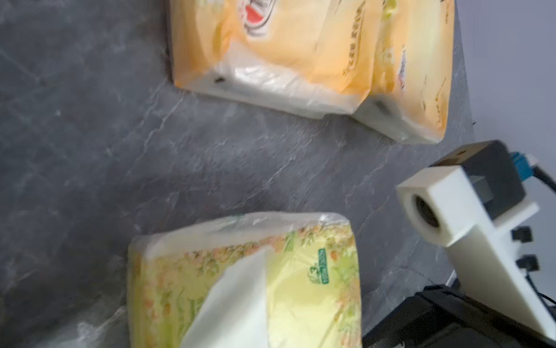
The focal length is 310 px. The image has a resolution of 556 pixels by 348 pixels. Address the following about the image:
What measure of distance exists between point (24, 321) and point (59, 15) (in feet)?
0.338

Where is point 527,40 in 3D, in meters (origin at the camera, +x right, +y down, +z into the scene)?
(0.322, -0.159, 0.403)

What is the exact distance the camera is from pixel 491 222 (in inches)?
5.02

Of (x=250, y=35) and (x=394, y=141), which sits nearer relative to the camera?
(x=250, y=35)

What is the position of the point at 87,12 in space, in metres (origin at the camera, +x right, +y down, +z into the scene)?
(-0.073, -0.058, 0.125)

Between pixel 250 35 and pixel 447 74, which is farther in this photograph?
pixel 447 74

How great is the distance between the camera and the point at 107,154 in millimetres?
126

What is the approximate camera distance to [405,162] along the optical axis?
0.941 feet

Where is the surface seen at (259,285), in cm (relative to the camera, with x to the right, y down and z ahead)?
(-0.7, 3.9, 11.4)

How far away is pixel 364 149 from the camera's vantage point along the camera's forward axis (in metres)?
0.243

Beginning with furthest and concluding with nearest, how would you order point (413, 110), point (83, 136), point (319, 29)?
point (413, 110) > point (319, 29) > point (83, 136)

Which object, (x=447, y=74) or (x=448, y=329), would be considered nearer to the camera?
(x=448, y=329)

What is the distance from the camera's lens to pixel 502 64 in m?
0.427

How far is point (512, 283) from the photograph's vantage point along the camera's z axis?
12.6cm

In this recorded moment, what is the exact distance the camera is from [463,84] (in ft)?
1.329

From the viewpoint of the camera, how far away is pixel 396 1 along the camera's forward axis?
0.197 m

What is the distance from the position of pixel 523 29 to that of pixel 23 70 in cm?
51.6

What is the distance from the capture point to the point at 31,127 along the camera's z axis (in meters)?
0.112

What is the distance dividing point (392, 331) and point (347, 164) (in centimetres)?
11.0

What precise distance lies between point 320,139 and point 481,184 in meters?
0.103

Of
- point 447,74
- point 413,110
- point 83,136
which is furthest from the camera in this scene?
point 447,74

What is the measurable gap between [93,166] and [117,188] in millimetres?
12
